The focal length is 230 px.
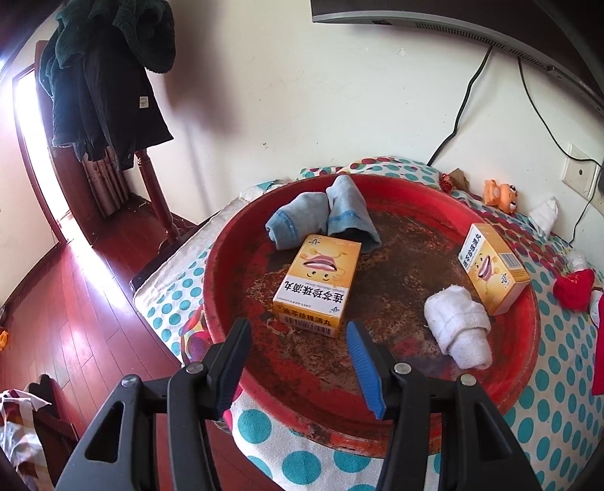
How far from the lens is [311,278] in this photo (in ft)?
0.592

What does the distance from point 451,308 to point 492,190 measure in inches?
12.72

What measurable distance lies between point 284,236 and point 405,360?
0.490ft

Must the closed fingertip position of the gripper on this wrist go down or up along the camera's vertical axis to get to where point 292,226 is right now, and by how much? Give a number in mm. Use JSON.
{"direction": "up", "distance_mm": 66}

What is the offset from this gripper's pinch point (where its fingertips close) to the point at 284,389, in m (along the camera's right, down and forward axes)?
(-0.009, 0.055, 0.013)

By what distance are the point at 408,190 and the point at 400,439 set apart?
322mm

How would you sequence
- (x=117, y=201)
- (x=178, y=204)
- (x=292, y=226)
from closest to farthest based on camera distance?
1. (x=292, y=226)
2. (x=178, y=204)
3. (x=117, y=201)

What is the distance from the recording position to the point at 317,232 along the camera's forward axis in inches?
8.87

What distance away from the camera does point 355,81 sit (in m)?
0.366

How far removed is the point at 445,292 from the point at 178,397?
7.39 inches

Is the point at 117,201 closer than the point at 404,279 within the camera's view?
No

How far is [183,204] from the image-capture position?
47.29 inches

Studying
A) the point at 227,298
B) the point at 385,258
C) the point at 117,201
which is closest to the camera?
the point at 227,298

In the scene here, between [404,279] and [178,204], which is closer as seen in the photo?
[404,279]

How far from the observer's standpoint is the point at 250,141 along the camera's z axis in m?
0.636

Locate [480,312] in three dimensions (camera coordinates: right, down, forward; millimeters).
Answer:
(134, 38, 129)

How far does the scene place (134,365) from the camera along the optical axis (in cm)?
72.2

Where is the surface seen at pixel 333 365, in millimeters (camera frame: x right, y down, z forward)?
(26, 77, 156)

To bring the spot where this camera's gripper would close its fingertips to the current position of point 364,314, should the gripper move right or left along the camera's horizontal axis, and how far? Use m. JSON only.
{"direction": "right", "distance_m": 0.056}

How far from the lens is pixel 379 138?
425 mm

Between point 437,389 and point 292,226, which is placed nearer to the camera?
point 437,389

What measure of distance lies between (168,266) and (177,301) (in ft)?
0.372

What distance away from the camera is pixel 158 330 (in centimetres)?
34.9

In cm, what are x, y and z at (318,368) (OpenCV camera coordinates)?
(1.5, 7.8, 15.5)

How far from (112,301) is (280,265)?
1.292 metres

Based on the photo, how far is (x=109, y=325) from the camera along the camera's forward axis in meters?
0.865

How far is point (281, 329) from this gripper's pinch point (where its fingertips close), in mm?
57
